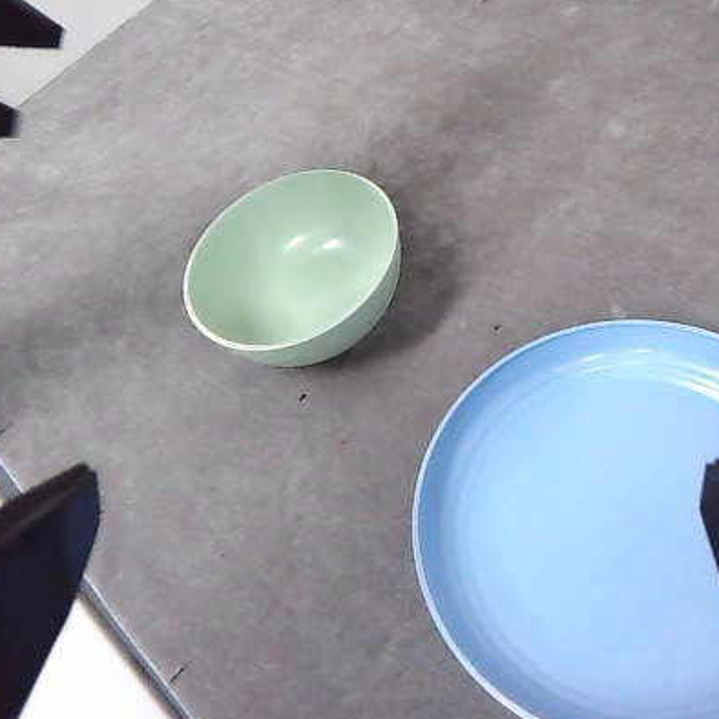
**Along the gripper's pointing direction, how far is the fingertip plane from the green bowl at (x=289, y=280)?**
The green bowl at (x=289, y=280): 41 centimeters.

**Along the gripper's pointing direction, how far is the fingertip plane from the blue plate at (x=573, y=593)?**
The blue plate at (x=573, y=593): 20 centimeters.

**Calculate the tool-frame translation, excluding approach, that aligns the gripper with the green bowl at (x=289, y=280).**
To line the gripper up with the green bowl at (x=289, y=280) in its own frame, it should move 7 centimeters to the left and 12 centimeters down.

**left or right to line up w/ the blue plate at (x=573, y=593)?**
Looks like right.

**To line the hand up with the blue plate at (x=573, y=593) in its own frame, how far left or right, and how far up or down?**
It's 8 centimeters to the right and 19 centimeters down in the gripper's frame.

